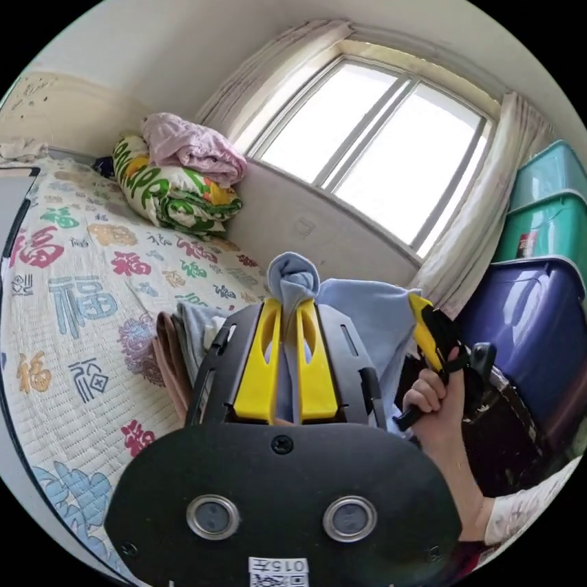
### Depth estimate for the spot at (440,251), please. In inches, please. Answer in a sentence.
From the lens, the spot at (440,251) is about 44.0 in away.

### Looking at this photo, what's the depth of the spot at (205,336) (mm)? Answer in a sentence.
The z-distance from the camera to the spot at (205,336) is 428 mm.

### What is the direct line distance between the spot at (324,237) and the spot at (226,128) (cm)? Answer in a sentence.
distance from the spot at (324,237) to the spot at (226,128) is roughly 178.3 cm

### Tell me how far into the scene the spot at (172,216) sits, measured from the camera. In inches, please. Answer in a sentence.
Seen from the camera, the spot at (172,216) lies at a depth of 47.0 in.

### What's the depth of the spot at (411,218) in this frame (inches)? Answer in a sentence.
The camera sees the spot at (411,218) at a depth of 63.5 in.

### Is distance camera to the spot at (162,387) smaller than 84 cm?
Yes.

